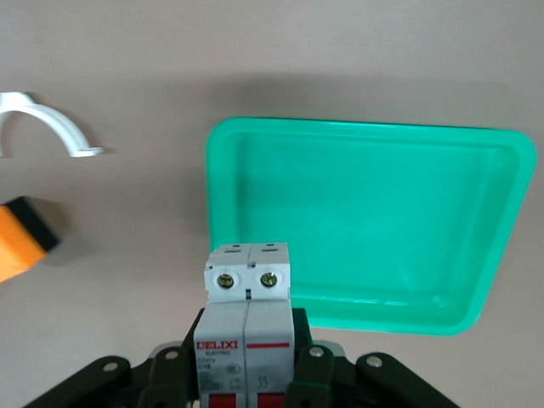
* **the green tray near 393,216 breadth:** 0.330 meters
